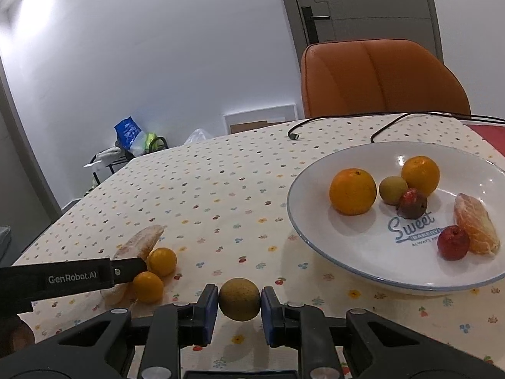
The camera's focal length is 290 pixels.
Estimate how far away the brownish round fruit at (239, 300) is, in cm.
13.8
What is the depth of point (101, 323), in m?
0.079
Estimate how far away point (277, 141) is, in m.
0.460
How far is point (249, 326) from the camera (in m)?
0.172
